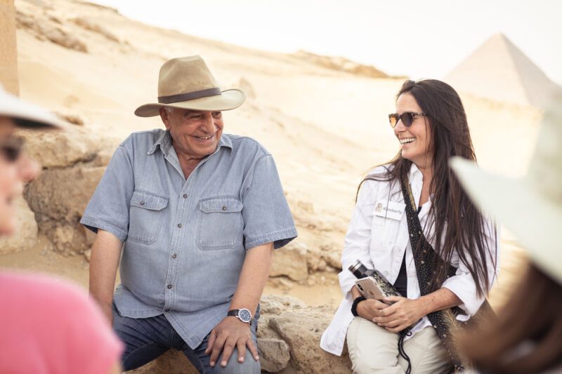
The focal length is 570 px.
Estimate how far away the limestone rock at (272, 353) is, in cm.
335.2
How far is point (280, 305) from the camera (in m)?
4.168
